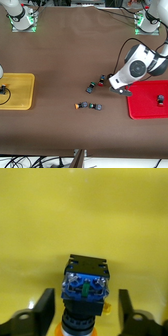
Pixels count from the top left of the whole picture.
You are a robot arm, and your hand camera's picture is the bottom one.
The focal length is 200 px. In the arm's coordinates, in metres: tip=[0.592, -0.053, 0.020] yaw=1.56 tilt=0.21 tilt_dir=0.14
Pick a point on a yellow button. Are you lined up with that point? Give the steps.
Yellow button: pixel (84, 291)
Spot straight below the gripper: (87, 299)
Gap right in the picture ~ -0.002 m
Gap up in the picture ~ 0.014 m
Picture right, in the arm's axes = (cos(yaw), sin(yaw)) = (cos(1.56), sin(1.56)) = (0.011, 1.000)
Picture up, in the arm's axes = (-sin(yaw), cos(yaw)) = (-1.000, 0.011)
Move = gap right * picture right + gap up * picture up = -0.002 * (0.011, 1.000) + 0.014 * (-1.000, 0.011) = (-0.014, -0.002) m
Goal = tip + move = (0.592, -0.053) + (-0.014, -0.002) = (0.578, -0.055) m
Distance to move = sqrt((-0.014)**2 + (-0.002)**2) = 0.014 m
Lined up (within 0.02 m)? 0.014 < 0.02, so yes
